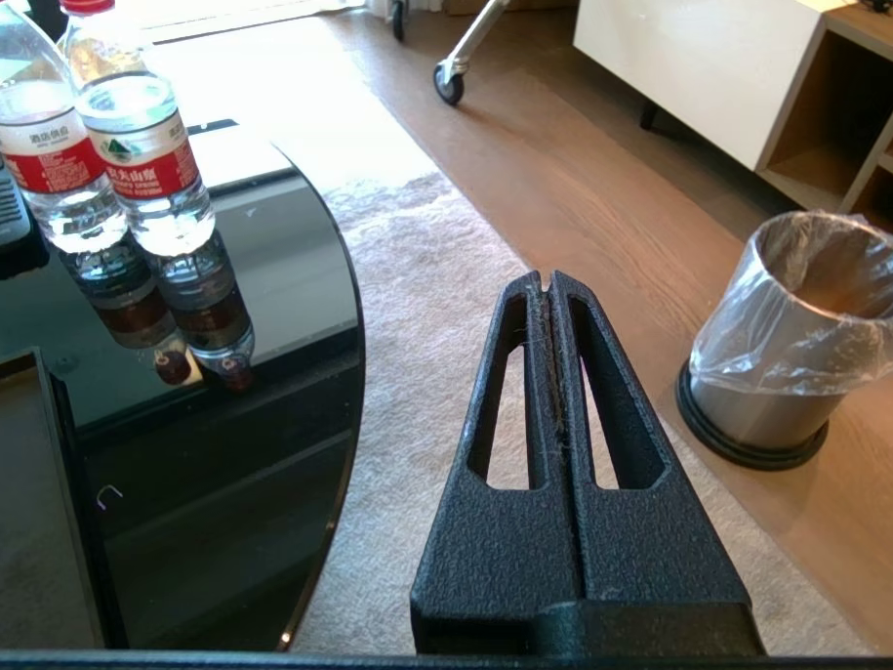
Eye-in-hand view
- depth from camera for the trash bin
I need it in cm. Digits only.
= 70.0
- The rug is how far from the camera, in cm? Digits only.
= 116.9
- The trash bin — how long is it, in cm? Digits only.
= 36.2
